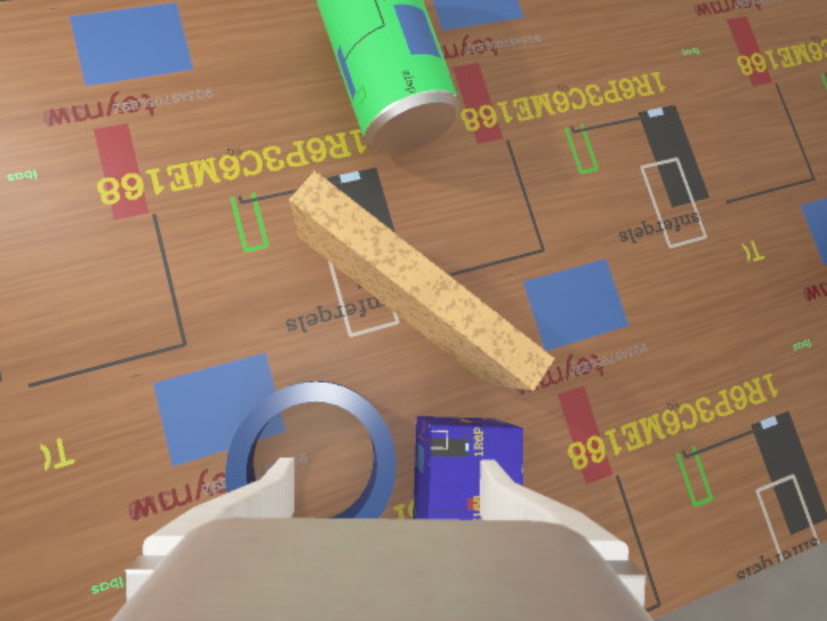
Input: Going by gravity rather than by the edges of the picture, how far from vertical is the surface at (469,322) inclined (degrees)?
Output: 90°
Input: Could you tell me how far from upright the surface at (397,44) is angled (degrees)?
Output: 82°
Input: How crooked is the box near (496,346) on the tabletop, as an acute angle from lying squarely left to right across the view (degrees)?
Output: 37°
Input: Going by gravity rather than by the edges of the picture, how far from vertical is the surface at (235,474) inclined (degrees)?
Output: 90°
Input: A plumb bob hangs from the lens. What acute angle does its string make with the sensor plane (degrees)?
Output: 77°
